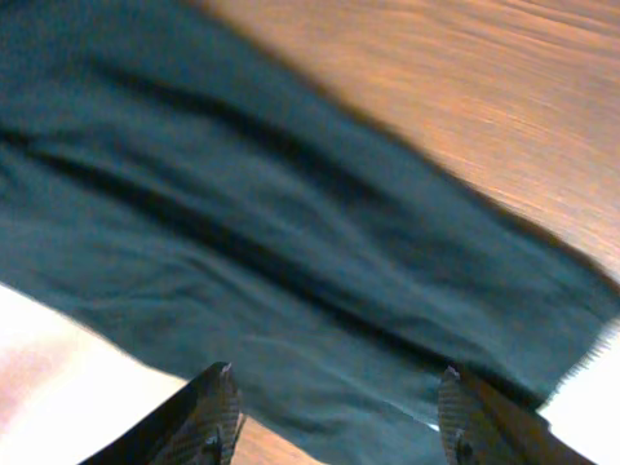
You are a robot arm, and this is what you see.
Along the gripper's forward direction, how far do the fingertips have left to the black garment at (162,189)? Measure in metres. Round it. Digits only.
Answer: 0.16
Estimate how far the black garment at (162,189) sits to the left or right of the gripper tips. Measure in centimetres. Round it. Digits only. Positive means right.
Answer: -10
